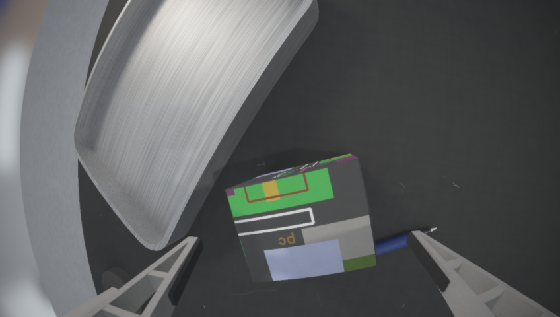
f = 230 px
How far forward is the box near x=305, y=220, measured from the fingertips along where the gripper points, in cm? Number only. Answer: 2.5
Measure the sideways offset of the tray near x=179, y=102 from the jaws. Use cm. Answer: 10.7 to the left
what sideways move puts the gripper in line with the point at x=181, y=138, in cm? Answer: 10.4 to the left
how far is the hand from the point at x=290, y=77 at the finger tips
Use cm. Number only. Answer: 13.3
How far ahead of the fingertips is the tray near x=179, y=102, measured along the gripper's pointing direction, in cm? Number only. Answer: 13.0
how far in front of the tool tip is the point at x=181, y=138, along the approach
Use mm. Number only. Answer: 122
